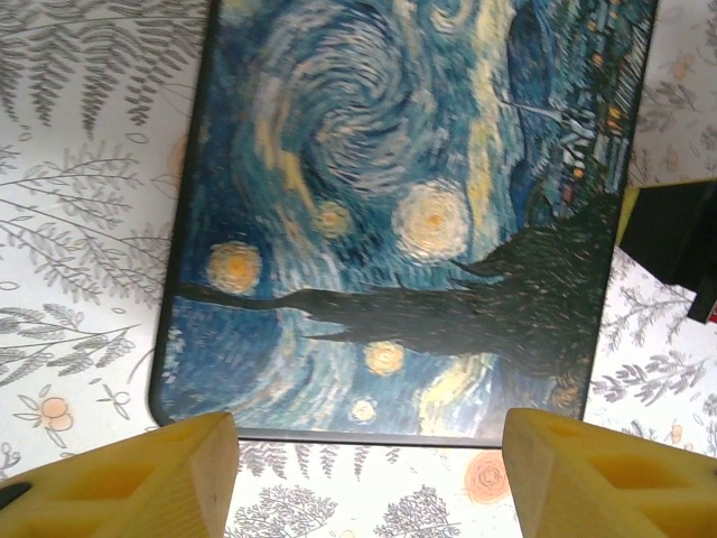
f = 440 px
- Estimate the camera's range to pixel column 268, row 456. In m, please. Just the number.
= 0.240
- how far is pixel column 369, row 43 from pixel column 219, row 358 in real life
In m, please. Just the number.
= 0.120
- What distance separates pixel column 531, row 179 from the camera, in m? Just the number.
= 0.175
